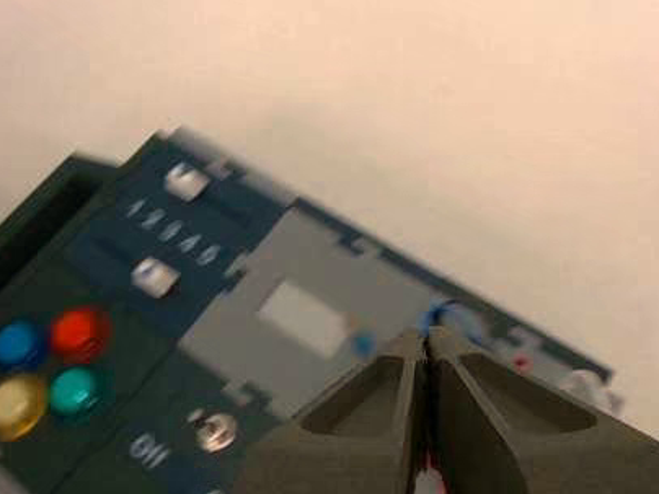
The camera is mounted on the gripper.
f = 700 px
> From the camera, how far is the point at x=521, y=126? (Unit: millimeters) Roughly is fine.
roughly 512 millimeters
> From the camera, how far is the top switch at pixel x=217, y=432? (Unit: millimeters) Roughly is fine.
roughly 351 millimeters
> From the camera, how far is the point at x=283, y=5? (Unit: millimeters) Roughly is fine.
roughly 612 millimeters
> From the camera, how far is the point at x=7, y=398? (Unit: millimeters) Roughly is fine.
roughly 370 millimeters
> From the camera, how far is the point at x=576, y=462? (Unit: millimeters) Roughly is fine.
roughly 78 millimeters
> From the camera, how far is the point at x=88, y=207? (Unit: millimeters) Roughly is fine.
roughly 430 millimeters
